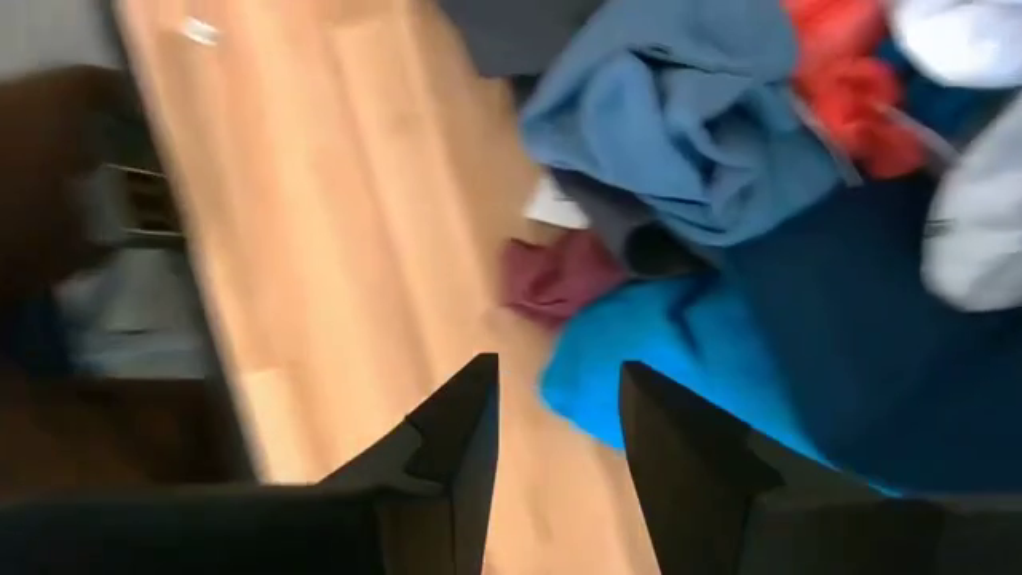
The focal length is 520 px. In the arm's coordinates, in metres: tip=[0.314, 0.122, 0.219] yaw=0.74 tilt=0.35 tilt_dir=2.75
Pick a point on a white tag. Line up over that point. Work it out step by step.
White tag: at (562, 216)
Going straight down, the gripper lands at: (581, 311)
Gap right in the picture ≈ -0.013 m
Gap up in the picture ≈ 0.055 m
Picture right, in the arm's axes = (cos(yaw), sin(yaw)) = (cos(0.74), sin(0.74)) = (0.738, 0.674)
Picture up, in the arm's axes = (-sin(yaw), cos(yaw)) = (-0.674, 0.738)
Move = gap right × picture right + gap up × picture up = -0.013 × (0.738, 0.674) + 0.055 × (-0.674, 0.738) = (-0.047, 0.032) m
Goal = tip + move = (0.314, 0.122) + (-0.047, 0.032) = (0.267, 0.154) m
Distance to move = √((-0.047)² + 0.032²) = 0.057 m
Already lined up (within 0.02 m)? 0.057 ≥ 0.02, so no
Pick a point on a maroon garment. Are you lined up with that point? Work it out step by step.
Maroon garment: at (548, 286)
Going straight down, the gripper lands at: (581, 311)
Gap right in the picture ≈ -0.020 m
Gap up in the picture ≈ 0.011 m
Picture right, in the arm's axes = (cos(yaw), sin(yaw)) = (cos(0.74), sin(0.74)) = (0.738, 0.674)
Picture up, in the arm's axes = (-sin(yaw), cos(yaw)) = (-0.674, 0.738)
Move = gap right × picture right + gap up × picture up = -0.020 × (0.738, 0.674) + 0.011 × (-0.674, 0.738) = (-0.022, -0.005) m
Goal = tip + move = (0.314, 0.122) + (-0.022, -0.005) = (0.292, 0.117) m
Distance to move = √((-0.022)² + (-0.005)²) = 0.023 m
Lined up (within 0.02 m)? 0.023 ≥ 0.02, so no
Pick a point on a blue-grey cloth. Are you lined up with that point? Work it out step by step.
Blue-grey cloth: at (658, 112)
Going straight down, the gripper lands at: (581, 311)
Gap right in the picture ≈ 0.032 m
Gap up in the picture ≈ 0.087 m
Picture right, in the arm's axes = (cos(yaw), sin(yaw)) = (cos(0.74), sin(0.74)) = (0.738, 0.674)
Picture up, in the arm's axes = (-sin(yaw), cos(yaw)) = (-0.674, 0.738)
Move = gap right × picture right + gap up × picture up = 0.032 × (0.738, 0.674) + 0.087 × (-0.674, 0.738) = (-0.035, 0.086) m
Goal = tip + move = (0.314, 0.122) + (-0.035, 0.086) = (0.279, 0.208) m
Distance to move = √((-0.035)² + 0.086²) = 0.093 m
Lined up (within 0.02 m)? 0.093 ≥ 0.02, so no
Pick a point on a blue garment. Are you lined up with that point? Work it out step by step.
Blue garment: at (899, 368)
Going straight down, the gripper lands at: (581, 311)
Gap right in the picture ≈ 0.141 m
Gap up in the picture ≈ -0.020 m
Picture right, in the arm's axes = (cos(yaw), sin(yaw)) = (cos(0.74), sin(0.74)) = (0.738, 0.674)
Picture up, in the arm's axes = (-sin(yaw), cos(yaw)) = (-0.674, 0.738)
Move = gap right × picture right + gap up × picture up = 0.141 × (0.738, 0.674) + (-0.020) × (-0.674, 0.738) = (0.118, 0.080) m
Goal = tip + move = (0.314, 0.122) + (0.118, 0.080) = (0.432, 0.202) m
Distance to move = √(0.118² + 0.080²) = 0.143 m
Lined up (within 0.02 m)? 0.143 ≥ 0.02, so no
